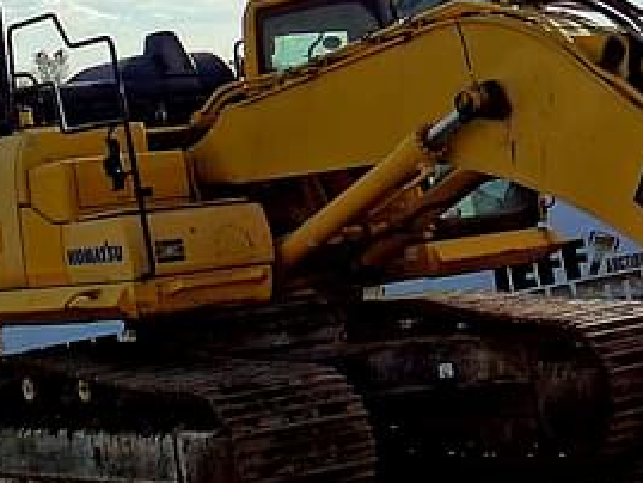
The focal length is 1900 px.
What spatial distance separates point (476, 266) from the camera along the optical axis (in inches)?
421

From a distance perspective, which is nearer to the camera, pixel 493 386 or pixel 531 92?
pixel 531 92

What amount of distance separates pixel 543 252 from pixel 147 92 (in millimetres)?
2617

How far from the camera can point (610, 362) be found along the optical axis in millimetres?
10030

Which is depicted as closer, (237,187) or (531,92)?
(531,92)

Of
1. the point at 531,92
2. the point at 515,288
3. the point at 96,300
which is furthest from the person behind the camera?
the point at 515,288

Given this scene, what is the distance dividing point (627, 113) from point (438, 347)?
324 centimetres

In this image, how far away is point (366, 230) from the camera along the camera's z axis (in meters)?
10.2

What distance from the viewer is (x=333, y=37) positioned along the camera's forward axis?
10.6 m

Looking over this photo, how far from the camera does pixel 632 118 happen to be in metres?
7.54

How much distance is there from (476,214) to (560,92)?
3.05 meters

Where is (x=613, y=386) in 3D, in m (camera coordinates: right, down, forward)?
(1.54, 0.76, 9.99)

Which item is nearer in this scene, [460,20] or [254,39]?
[460,20]

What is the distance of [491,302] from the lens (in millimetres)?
11166

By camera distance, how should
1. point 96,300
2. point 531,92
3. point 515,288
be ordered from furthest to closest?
point 515,288 → point 96,300 → point 531,92

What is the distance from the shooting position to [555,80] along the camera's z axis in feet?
26.2

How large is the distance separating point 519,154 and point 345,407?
1648 mm

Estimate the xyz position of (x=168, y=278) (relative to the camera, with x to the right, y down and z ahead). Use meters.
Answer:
(-0.77, 0.19, 9.68)

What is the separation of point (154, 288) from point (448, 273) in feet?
6.10

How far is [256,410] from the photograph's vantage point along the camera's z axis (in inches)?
354

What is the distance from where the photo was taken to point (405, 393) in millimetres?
10569

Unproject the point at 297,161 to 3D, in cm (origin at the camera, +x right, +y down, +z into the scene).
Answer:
(-12, -41, 980)

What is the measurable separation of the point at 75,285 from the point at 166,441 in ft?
3.66
